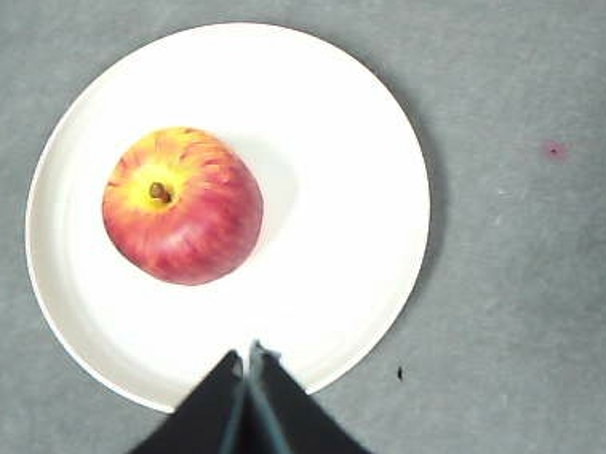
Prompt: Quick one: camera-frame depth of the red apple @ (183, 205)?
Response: 31.2 centimetres

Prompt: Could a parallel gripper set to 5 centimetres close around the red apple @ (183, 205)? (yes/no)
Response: No

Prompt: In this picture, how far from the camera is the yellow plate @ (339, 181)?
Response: 37.2 centimetres

